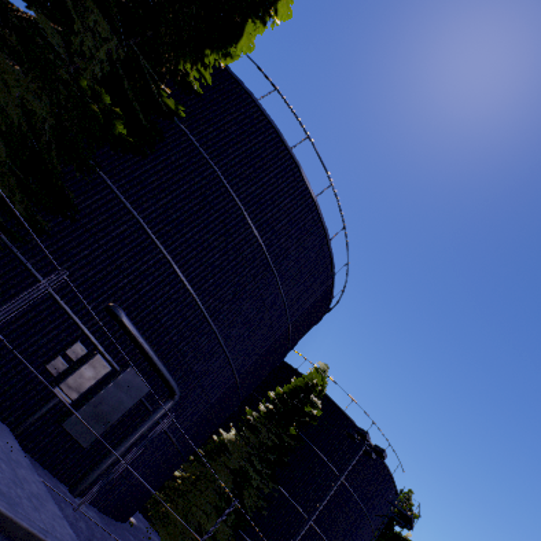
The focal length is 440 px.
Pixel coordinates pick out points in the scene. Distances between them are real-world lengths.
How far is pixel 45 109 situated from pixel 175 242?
545 cm

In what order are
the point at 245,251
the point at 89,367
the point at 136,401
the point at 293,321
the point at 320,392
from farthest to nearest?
the point at 320,392 > the point at 293,321 > the point at 245,251 > the point at 136,401 > the point at 89,367

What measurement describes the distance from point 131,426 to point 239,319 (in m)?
4.83

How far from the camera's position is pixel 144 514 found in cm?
2478

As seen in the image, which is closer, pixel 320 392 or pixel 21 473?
pixel 21 473

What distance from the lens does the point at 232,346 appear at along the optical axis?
15914 millimetres

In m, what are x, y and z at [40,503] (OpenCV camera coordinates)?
(-4.22, 4.30, 8.37)

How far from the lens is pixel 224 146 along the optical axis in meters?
15.1

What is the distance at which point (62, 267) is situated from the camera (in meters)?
12.3

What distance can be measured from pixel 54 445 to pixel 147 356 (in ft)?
10.7

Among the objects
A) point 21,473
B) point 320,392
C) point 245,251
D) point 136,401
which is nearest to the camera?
point 21,473

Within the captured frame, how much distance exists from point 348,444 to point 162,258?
65.9 feet

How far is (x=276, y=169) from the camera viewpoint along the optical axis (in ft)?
52.4

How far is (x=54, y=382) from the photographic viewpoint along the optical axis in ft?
39.6

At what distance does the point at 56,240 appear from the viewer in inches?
486

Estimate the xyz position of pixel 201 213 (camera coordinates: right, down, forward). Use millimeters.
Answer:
(-2194, -1837, 14379)

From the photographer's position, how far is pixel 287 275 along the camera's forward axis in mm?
16879

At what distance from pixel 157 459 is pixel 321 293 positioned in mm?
9174

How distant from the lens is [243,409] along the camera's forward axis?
28.2m

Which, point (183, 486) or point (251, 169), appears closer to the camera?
point (251, 169)

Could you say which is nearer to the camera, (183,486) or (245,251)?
(245,251)

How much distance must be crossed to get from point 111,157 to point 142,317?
489 centimetres

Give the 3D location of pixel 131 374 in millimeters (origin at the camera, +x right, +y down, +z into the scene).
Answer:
(-4003, 3013, 13018)
